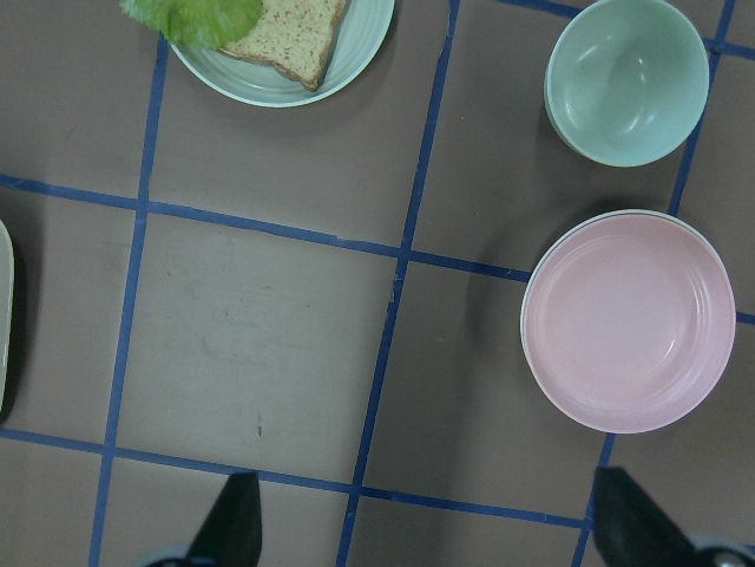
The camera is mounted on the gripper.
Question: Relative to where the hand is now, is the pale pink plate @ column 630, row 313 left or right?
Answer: For the pale pink plate @ column 630, row 313, it's right.

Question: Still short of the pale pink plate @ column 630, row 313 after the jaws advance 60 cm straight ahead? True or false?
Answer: false

